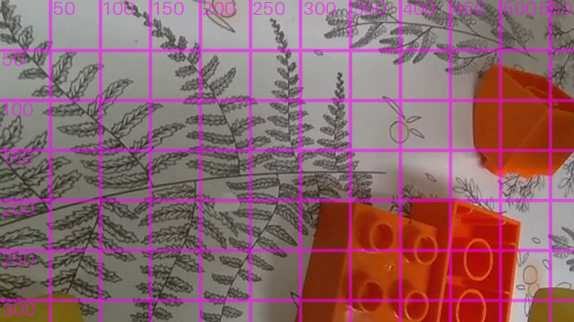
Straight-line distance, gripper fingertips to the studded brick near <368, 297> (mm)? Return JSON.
{"result_mm": 35}

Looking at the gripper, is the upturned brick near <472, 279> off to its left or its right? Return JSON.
{"result": "right"}

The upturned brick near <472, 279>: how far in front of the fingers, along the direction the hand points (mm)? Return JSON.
{"result_mm": 39}

